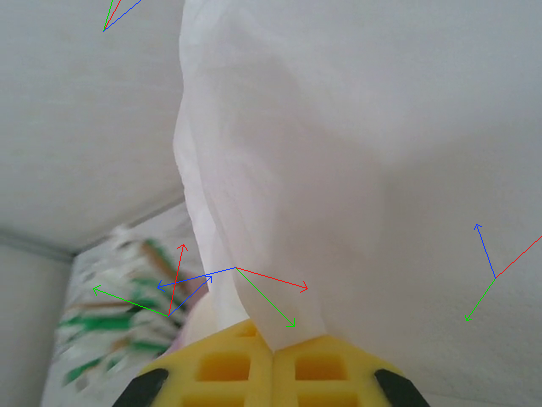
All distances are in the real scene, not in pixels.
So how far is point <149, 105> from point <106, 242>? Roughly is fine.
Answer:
44 cm
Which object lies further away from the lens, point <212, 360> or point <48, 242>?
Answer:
point <48, 242>
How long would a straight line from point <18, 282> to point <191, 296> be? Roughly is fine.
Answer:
66 cm
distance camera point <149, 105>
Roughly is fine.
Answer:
51 cm
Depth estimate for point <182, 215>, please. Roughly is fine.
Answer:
68 cm
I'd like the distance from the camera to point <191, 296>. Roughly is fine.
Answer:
36 cm
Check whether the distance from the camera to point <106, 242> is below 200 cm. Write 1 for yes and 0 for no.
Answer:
1
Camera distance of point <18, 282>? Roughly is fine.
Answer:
78 cm
